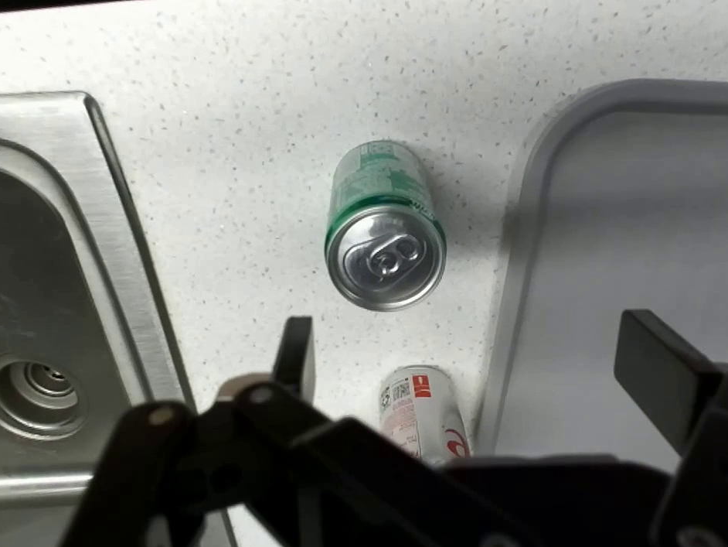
### How wide is the green can @ [387, 244] where the fingers would close on it? (Unit: millimetres)
49 millimetres

### How far into the scene is the silver can @ [418, 405], counting from the camera? (Unit: millimetres)
372 millimetres

### how far away is the green can @ [387, 244] from the camera in this shot
(Unit: millimetres)
252 millimetres

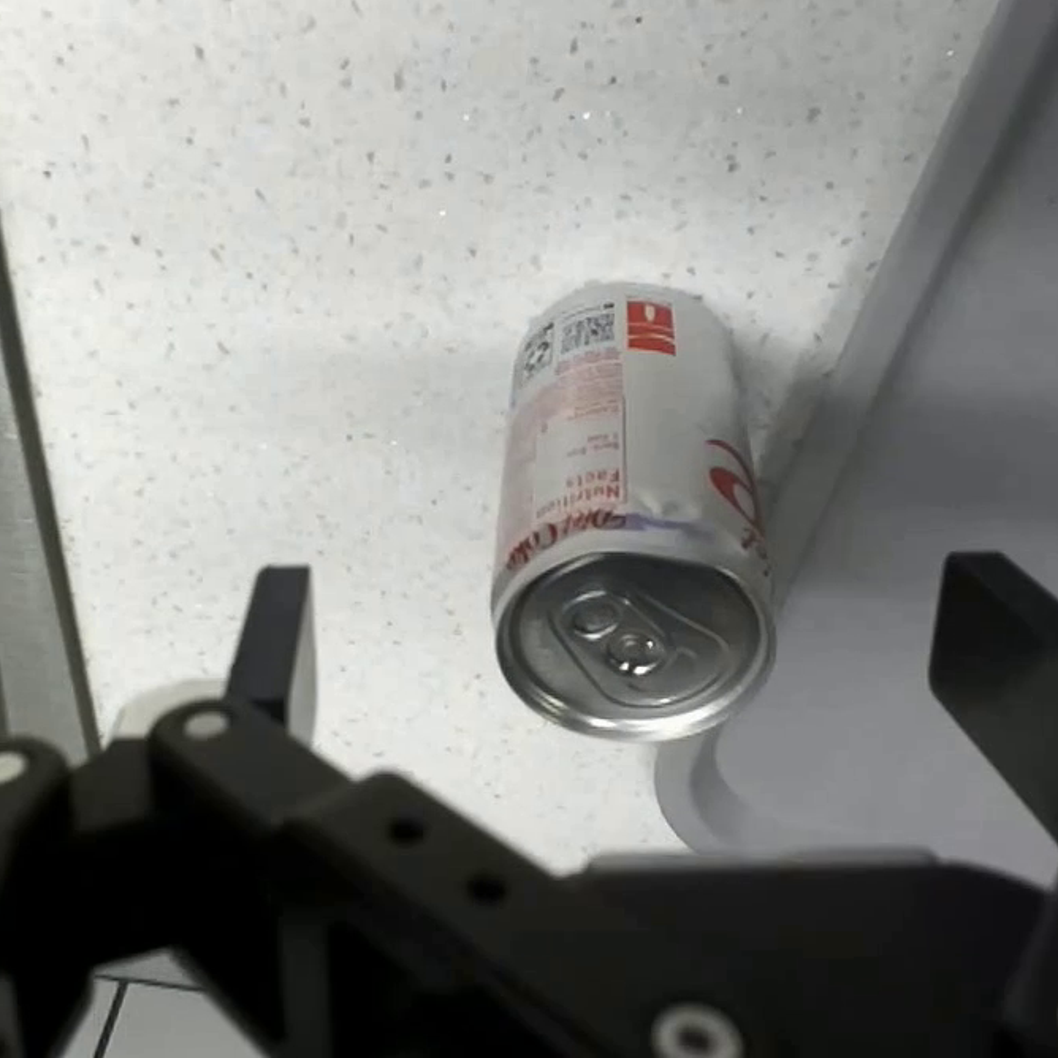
### How wide is the silver can where the fingers would close on it? (Unit: millimetres)
52 millimetres

### How far into the scene is the silver can, counting from the camera? (Unit: millimetres)
214 millimetres

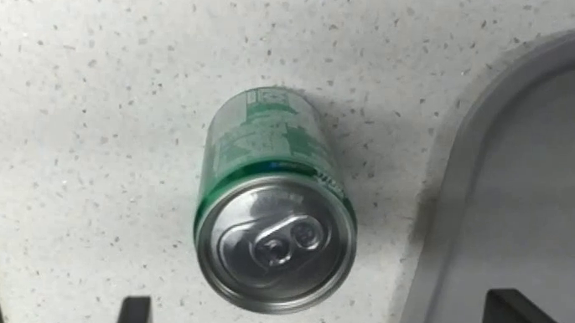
### How far into the scene is the green can, counting from the camera? (Unit: millimetres)
202 millimetres

